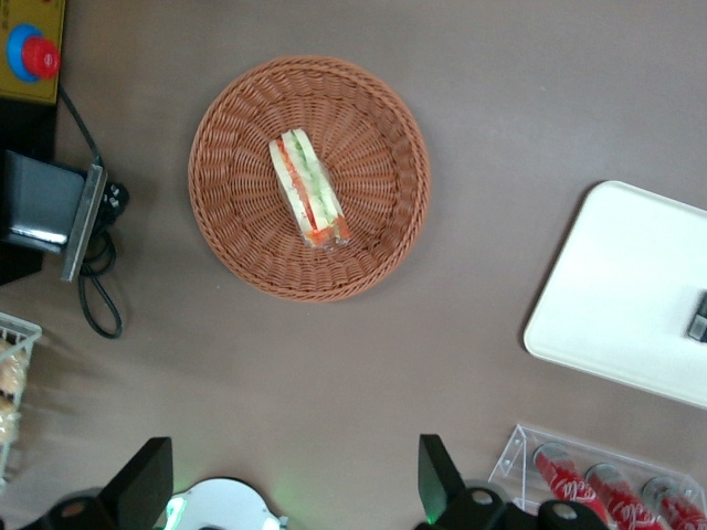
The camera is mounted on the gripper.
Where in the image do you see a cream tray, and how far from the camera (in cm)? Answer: [630, 299], 61.1 cm
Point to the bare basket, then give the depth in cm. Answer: not in this picture
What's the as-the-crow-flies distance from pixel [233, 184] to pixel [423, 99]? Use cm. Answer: 26.8
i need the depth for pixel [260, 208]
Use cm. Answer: 57.0
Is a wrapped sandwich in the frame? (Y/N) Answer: Y
